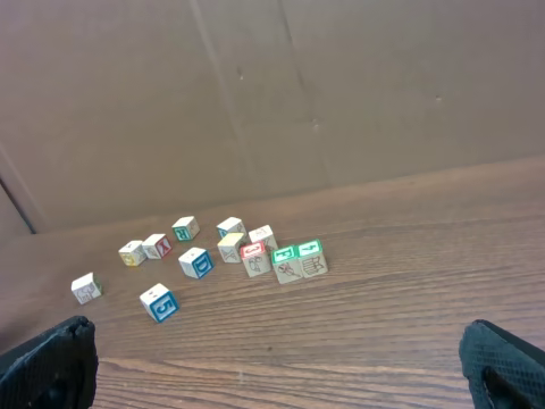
Question: What distance separates the cardboard wall at column 383, row 92 from the camera in millimetres? Roughly is fine.
Answer: 550

Question: Tell me the distance from the viewpoint to the spot at column 114, row 291. Report lengths in millimetres. Roughly is fine.
Answer: 560

Question: Estimate how far from the lens the spot at column 539, row 43 is. Report lengths in millimetres. Roughly is fine.
Answer: 458

Question: Please identify which of the spot at column 43, row 213 and the spot at column 131, row 278 is nearest the camera.
Answer: spot at column 131, row 278

Question: Guess how far the spot at column 273, row 225 is from the lens. Report lengths in millimetres. Roughly is fine.
Answer: 587

Question: Any idea how far the cardboard wall at column 383, row 92 is from the spot at column 110, row 227 in millimetres? Roughly is fine.
Answer: 637

